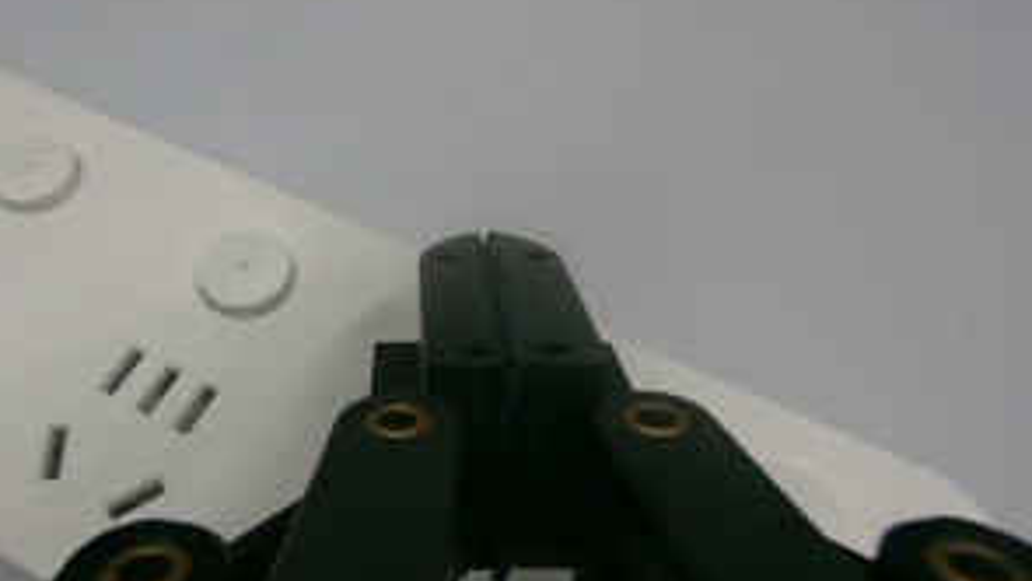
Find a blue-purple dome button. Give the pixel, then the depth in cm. not in frame
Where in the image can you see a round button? (246, 271)
